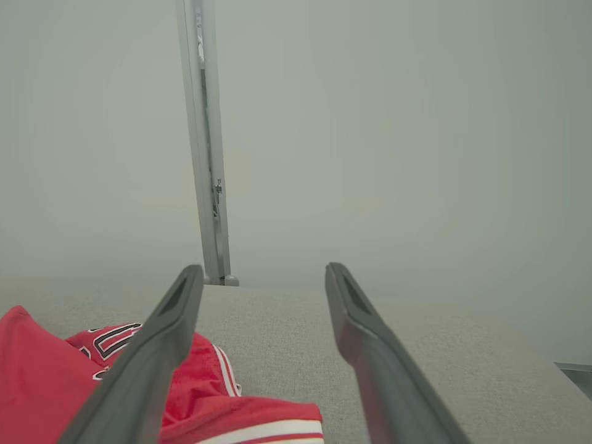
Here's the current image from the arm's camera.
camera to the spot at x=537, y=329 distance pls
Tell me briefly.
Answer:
The spot at x=537, y=329 has a depth from the camera of 72.8 centimeters.
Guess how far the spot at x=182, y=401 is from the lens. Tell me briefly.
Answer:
The spot at x=182, y=401 has a depth from the camera of 22.0 centimeters.
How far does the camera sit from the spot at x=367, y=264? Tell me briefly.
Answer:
The camera sees the spot at x=367, y=264 at a depth of 73.8 centimeters.
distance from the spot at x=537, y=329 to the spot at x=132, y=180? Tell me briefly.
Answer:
A string stretched from the spot at x=537, y=329 to the spot at x=132, y=180 would measure 99.7 centimeters.
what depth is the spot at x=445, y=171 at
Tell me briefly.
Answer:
Looking through the camera, the spot at x=445, y=171 is about 64.9 centimeters away.
